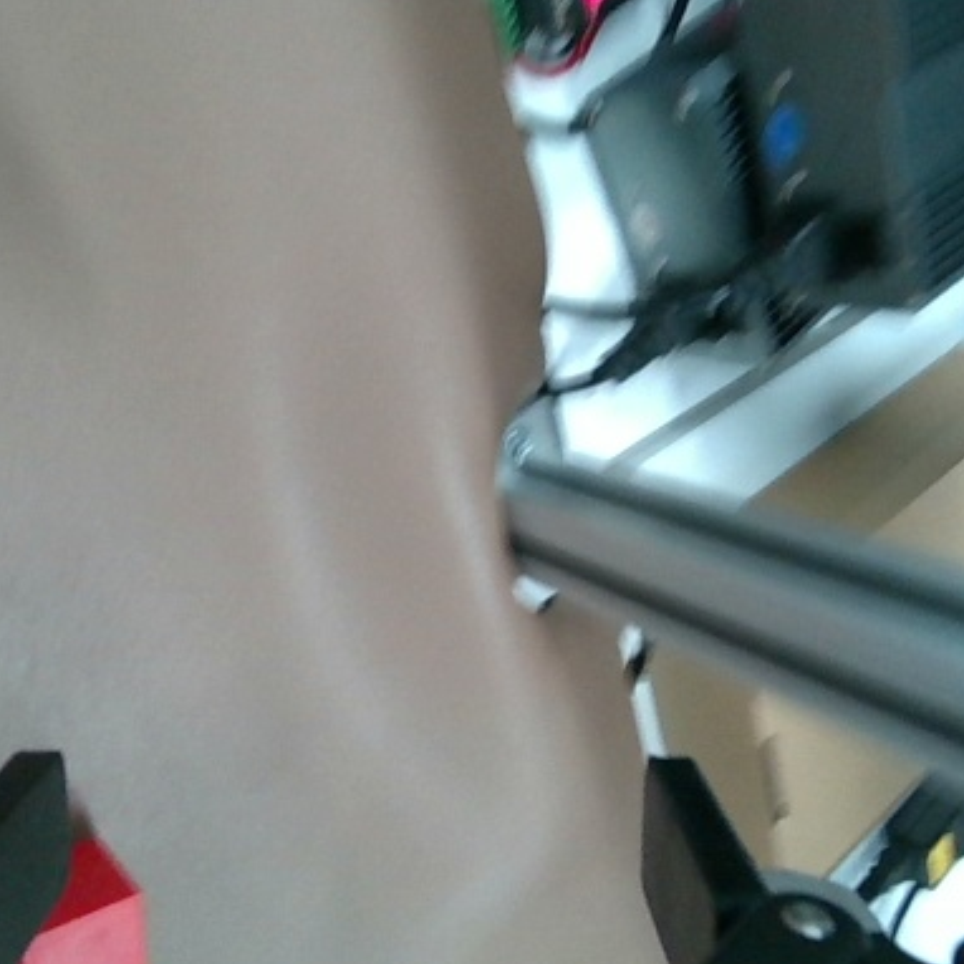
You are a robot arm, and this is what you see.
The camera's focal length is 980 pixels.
The distance from the gripper fingertips to the cardboard box located at (955, 473) is what?
[A] 42.1 centimeters
[B] 20.6 centimeters
A

